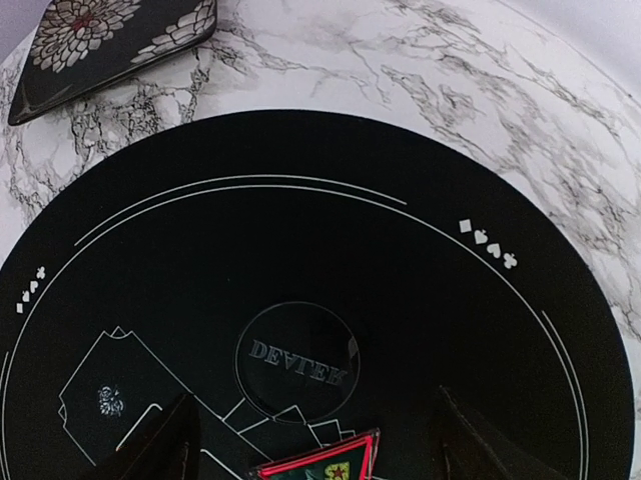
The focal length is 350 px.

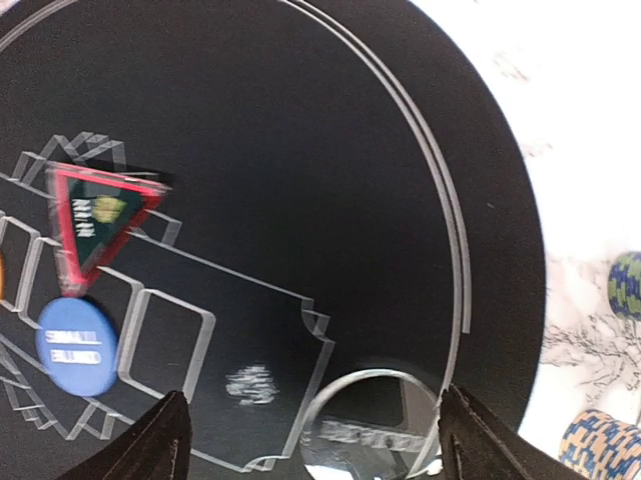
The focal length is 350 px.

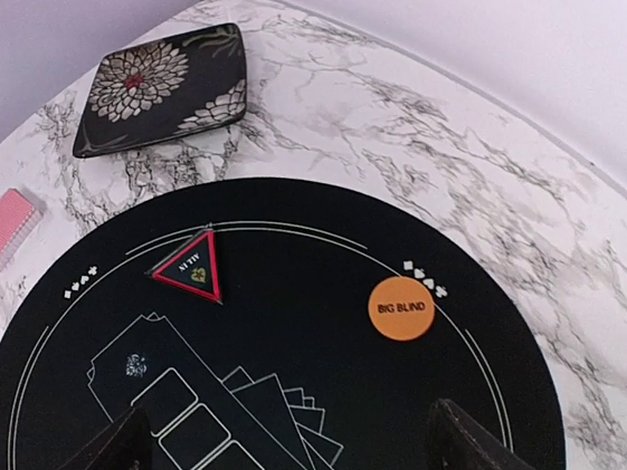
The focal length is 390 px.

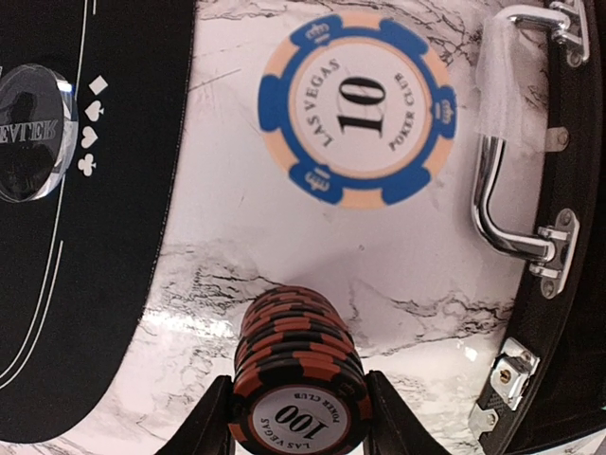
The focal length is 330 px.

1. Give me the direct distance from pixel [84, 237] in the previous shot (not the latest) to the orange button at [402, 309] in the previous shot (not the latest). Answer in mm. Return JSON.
{"result_mm": 287}
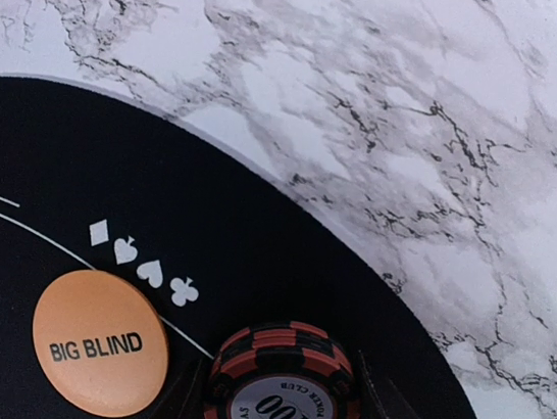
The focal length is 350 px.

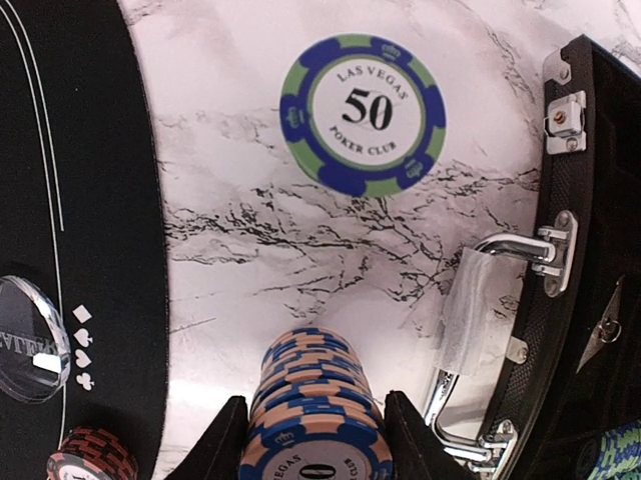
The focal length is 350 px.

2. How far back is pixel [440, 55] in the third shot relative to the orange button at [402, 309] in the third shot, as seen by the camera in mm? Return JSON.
{"result_mm": 151}
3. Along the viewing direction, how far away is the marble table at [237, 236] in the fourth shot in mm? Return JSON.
{"result_mm": 119}
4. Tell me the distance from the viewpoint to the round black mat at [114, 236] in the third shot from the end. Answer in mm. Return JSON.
{"result_mm": 116}
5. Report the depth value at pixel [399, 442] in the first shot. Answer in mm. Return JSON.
{"result_mm": 147}
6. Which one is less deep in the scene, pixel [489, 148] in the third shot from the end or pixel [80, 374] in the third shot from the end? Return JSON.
{"result": "pixel [489, 148] in the third shot from the end"}
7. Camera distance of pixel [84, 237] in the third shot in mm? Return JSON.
{"result_mm": 316}
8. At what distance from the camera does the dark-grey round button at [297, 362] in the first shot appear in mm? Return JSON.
{"result_mm": 161}
